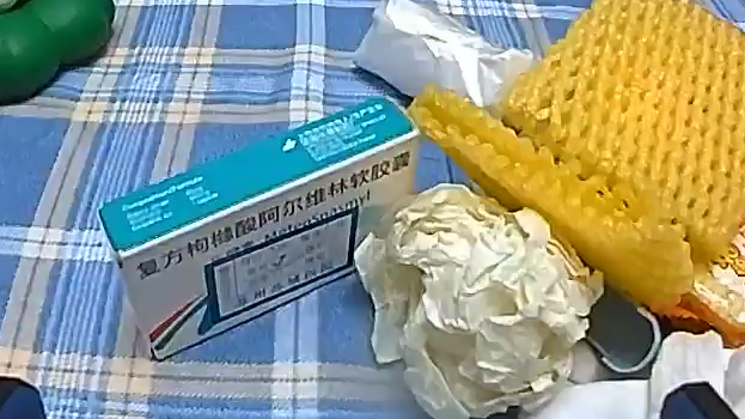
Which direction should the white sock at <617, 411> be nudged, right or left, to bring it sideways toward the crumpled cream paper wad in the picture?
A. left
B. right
A
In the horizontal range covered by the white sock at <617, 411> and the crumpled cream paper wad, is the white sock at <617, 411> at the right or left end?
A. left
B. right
B
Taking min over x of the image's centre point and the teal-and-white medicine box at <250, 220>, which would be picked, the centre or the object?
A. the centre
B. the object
B
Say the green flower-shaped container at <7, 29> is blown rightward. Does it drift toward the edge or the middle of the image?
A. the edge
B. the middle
B
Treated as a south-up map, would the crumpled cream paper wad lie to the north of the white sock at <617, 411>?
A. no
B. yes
A
